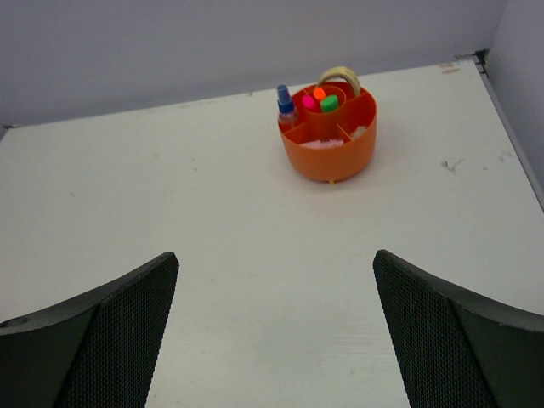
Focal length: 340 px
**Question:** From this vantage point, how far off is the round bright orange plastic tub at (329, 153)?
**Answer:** about 47.3 cm

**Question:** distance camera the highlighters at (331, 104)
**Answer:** about 46.2 cm

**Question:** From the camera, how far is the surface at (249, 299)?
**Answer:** about 46.5 cm

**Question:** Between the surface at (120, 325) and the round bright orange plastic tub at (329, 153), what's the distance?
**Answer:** about 41.1 cm

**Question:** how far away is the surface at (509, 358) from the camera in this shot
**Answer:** about 6.3 cm

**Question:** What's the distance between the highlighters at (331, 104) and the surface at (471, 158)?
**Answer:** about 24.2 cm

